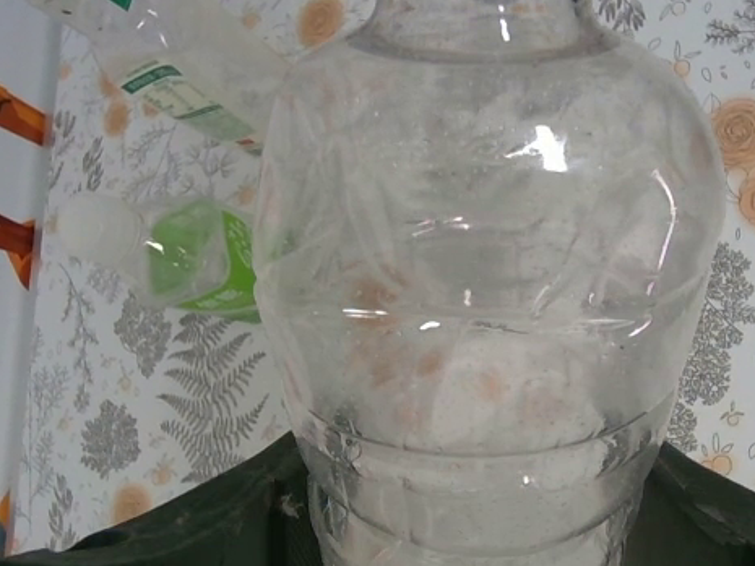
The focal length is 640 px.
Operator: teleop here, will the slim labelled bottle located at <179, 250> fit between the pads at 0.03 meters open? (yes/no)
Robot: No
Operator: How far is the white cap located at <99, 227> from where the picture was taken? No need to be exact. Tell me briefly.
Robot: Around 0.29 meters.
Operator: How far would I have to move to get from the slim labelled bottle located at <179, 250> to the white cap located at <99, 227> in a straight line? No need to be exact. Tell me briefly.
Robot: It's about 0.04 meters.
